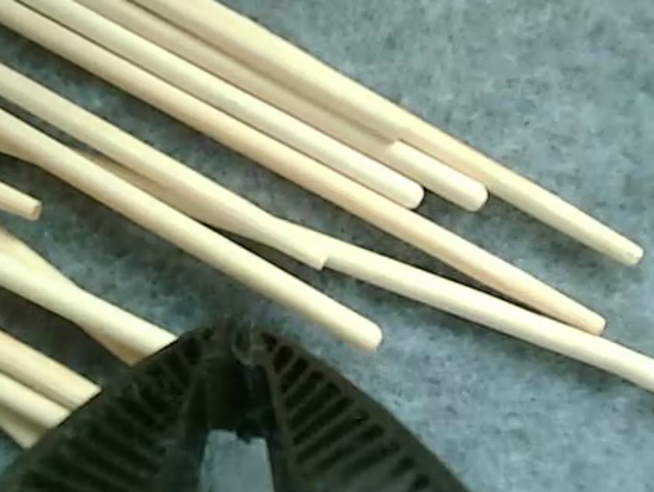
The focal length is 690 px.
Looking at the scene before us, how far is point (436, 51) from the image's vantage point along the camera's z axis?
0.475ft

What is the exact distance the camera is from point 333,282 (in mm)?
139

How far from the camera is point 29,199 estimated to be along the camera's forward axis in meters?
0.130

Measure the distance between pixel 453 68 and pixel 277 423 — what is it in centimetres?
8.5

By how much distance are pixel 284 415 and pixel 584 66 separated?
0.099 m

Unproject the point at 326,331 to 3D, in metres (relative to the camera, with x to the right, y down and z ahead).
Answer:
(0.000, 0.017, 0.138)

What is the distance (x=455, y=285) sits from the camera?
0.447ft

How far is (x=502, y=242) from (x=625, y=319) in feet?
0.092

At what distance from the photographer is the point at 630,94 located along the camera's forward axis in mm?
147

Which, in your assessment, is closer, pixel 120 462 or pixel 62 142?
pixel 120 462

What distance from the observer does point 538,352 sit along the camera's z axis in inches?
5.53

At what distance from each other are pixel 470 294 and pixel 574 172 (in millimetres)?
34

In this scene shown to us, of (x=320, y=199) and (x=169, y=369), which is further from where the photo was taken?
(x=320, y=199)

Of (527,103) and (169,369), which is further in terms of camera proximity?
(527,103)

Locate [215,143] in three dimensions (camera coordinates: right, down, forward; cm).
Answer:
(-2.3, -2.1, 14.0)

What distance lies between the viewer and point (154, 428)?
93mm

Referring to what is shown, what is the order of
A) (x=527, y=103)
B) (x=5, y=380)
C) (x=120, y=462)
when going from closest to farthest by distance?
(x=120, y=462)
(x=5, y=380)
(x=527, y=103)

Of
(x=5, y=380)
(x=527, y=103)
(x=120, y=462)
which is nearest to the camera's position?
(x=120, y=462)

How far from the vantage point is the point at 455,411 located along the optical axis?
0.138m

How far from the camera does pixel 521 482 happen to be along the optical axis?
13.8 cm

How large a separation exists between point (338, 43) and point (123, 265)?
63mm

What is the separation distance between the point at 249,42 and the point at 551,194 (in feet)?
0.219

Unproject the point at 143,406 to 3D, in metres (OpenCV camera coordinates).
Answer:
(-0.025, 0.022, 0.095)
